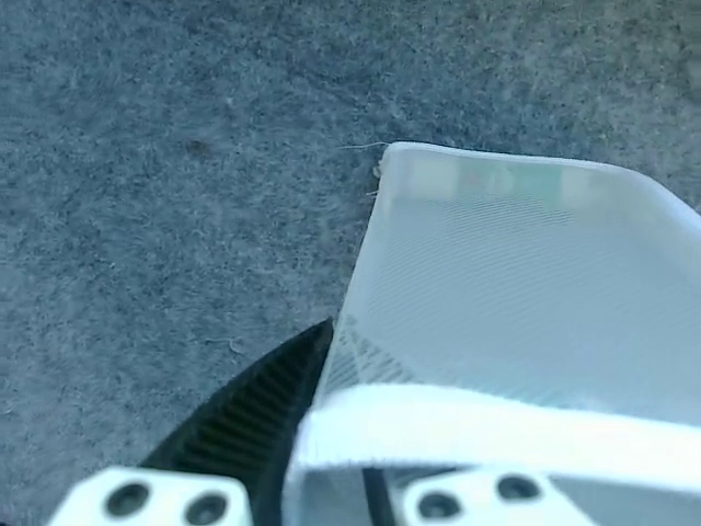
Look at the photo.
Find the depth of point [538, 53]. In mm, please. No need to be exact. Looks like 244 millimeters.
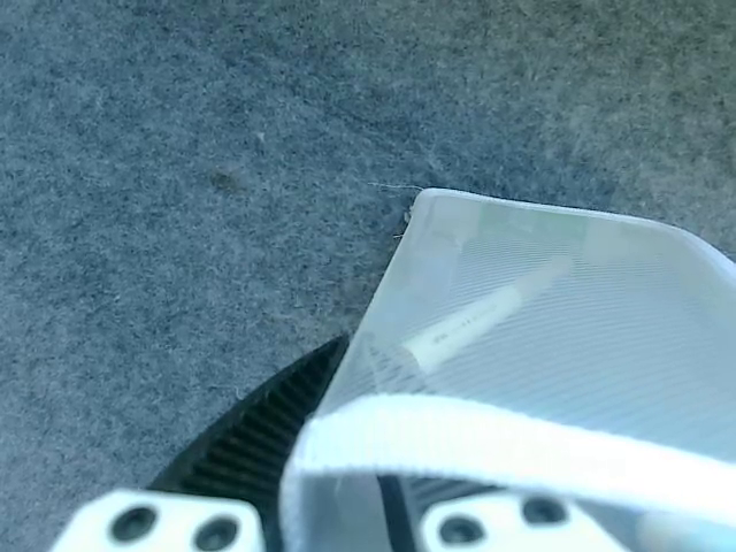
Find the depth of point [284, 81]. In mm, please. No need to be exact. Looks like 231 millimeters.
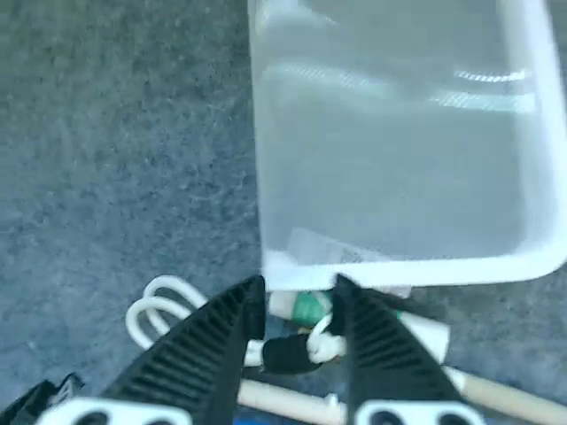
Find the depth of point [399, 359]. In mm, please. No need to be exact. Looks like 91 millimeters.
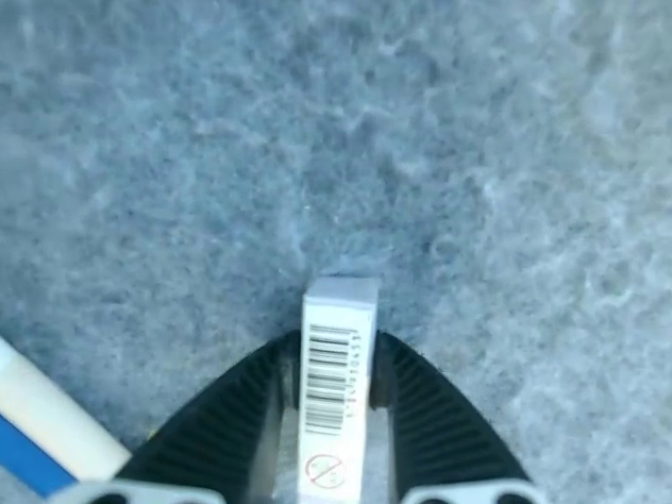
Find the depth of the small white barcoded box located at [338, 306]. In mm, please. No need to be exact. Looks like 99 millimeters.
